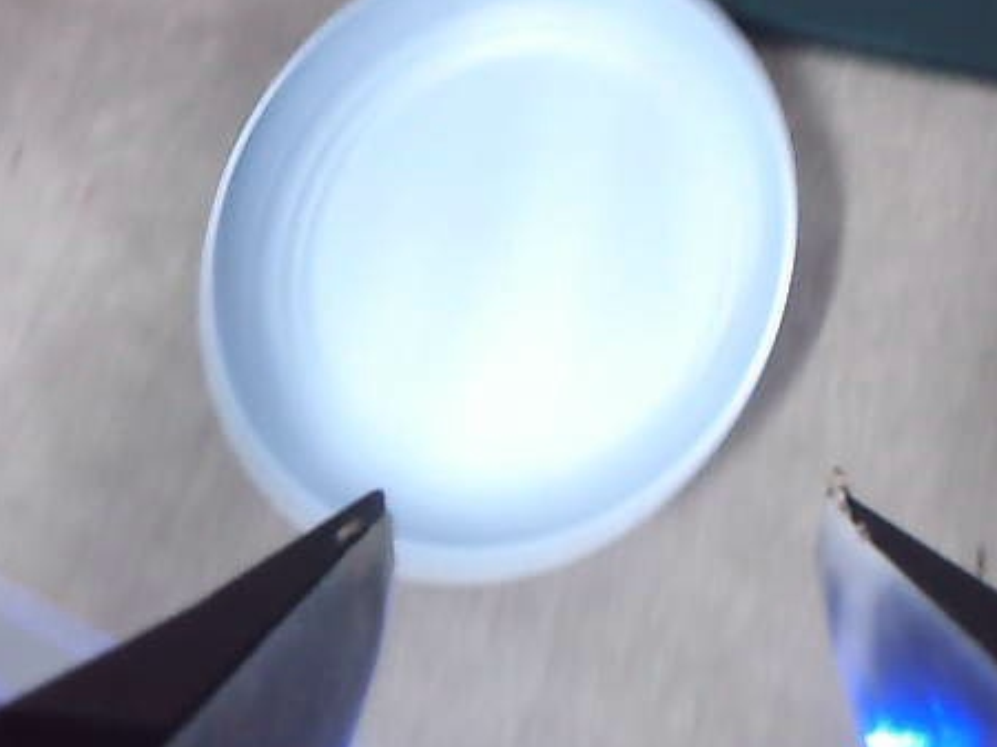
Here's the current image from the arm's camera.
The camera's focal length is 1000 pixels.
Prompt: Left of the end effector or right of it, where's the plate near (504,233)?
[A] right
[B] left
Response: B

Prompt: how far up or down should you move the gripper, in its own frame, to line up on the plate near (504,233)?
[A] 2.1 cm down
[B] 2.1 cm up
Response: A

